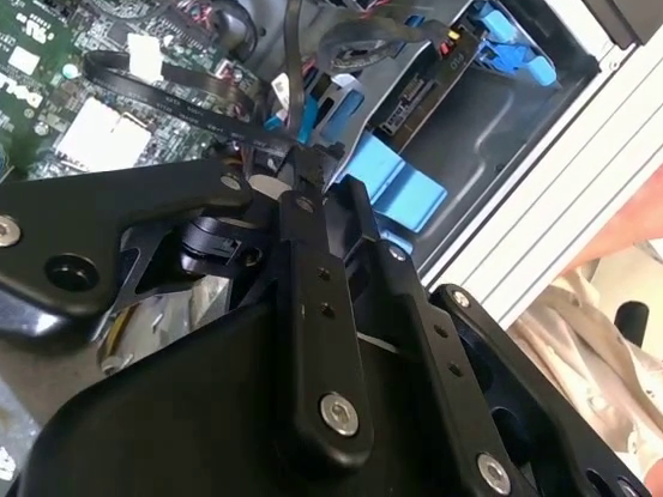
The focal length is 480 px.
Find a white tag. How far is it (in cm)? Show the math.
Position in the image: (145, 65)
Opposite edges: (130, 59), (162, 56)
Size in pixels = √((162 - 130)² + (59 - 56)²) = 32 px
Physical size ≈ 1.3 cm
Depth = focal length × physical size / size in pixels = 480 × 1.3 / 32 = 19.5 cm
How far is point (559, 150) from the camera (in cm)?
43.4
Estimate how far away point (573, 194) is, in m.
0.46
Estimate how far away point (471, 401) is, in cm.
7.7
